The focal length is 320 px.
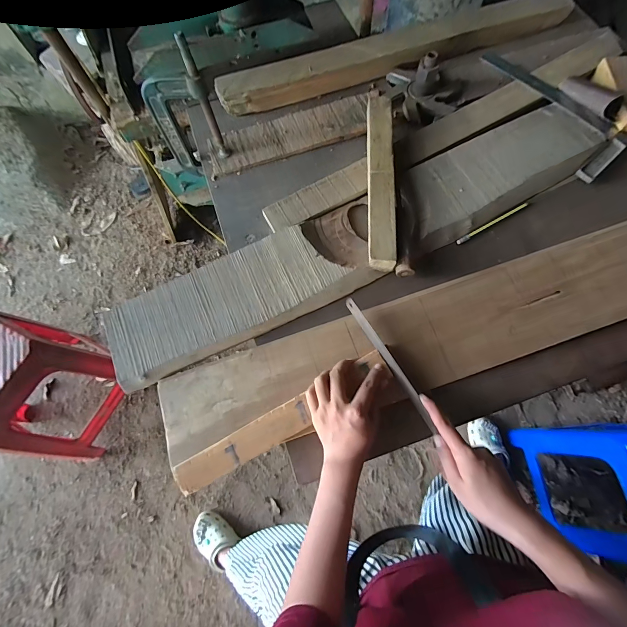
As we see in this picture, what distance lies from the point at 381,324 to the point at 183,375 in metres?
0.289

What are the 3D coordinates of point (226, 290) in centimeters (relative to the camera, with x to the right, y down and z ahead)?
(-12.9, -3.4, 48.0)

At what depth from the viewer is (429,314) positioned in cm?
46.5

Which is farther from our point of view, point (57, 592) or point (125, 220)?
point (125, 220)

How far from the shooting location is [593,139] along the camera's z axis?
54.1cm

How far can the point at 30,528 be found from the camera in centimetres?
109.7

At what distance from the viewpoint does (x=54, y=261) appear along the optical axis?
145.4 centimetres

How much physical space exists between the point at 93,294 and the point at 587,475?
6.575 ft

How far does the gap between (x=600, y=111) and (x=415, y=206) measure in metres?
0.353

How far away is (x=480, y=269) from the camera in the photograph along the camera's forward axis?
0.494 m

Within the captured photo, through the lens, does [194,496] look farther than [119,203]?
No

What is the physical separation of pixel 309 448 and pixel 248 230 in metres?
0.350

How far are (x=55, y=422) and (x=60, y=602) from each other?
570mm

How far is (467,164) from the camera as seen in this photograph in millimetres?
530

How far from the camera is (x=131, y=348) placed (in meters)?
0.457

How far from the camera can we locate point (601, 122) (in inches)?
21.85

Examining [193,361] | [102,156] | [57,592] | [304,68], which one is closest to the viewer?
[193,361]

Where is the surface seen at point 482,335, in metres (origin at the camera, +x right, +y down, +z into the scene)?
(0.237, 0.030, 0.454)

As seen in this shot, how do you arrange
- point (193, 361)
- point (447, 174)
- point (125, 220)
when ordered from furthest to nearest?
point (125, 220) > point (447, 174) > point (193, 361)

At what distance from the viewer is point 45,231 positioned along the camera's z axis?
1.485 m

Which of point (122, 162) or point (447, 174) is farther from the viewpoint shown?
point (122, 162)

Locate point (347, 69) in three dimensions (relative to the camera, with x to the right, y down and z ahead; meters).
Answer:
(0.064, -0.459, 0.606)

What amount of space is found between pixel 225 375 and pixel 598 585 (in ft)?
1.419
